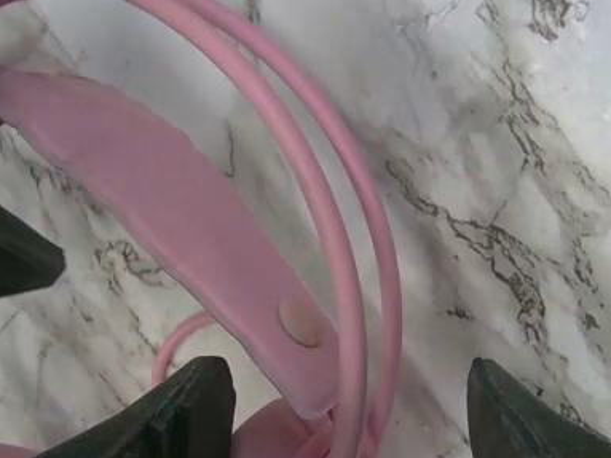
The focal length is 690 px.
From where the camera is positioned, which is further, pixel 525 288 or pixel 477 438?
pixel 525 288

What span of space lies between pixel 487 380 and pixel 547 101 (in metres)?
0.095

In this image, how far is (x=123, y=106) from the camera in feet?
0.519

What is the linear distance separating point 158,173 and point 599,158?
11.3cm

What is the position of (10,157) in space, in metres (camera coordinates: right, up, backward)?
(-0.104, 0.025, -0.261)

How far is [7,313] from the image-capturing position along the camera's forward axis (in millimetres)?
264

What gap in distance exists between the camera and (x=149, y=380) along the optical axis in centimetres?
24.0

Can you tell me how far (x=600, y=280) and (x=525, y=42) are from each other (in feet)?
0.223

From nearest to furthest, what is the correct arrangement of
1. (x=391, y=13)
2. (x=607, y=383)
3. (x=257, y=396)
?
(x=607, y=383) → (x=391, y=13) → (x=257, y=396)

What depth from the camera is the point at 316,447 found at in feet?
0.479

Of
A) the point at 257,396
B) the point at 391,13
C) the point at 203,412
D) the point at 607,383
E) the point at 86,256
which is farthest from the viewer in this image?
the point at 86,256

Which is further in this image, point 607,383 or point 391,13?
point 391,13

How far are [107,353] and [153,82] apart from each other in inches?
3.69

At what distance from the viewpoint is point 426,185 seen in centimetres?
19.9

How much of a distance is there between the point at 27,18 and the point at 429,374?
18.3 cm

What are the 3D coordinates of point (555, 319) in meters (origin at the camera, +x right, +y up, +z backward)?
(0.070, -0.025, -0.186)

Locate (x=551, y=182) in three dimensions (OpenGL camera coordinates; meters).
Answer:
(0.068, 0.013, -0.186)

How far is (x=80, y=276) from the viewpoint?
0.820ft

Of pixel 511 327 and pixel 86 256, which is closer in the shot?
pixel 511 327

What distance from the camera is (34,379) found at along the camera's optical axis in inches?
10.24

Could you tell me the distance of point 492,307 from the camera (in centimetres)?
19.3

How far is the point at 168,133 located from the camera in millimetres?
158

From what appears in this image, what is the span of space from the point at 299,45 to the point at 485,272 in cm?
8.8
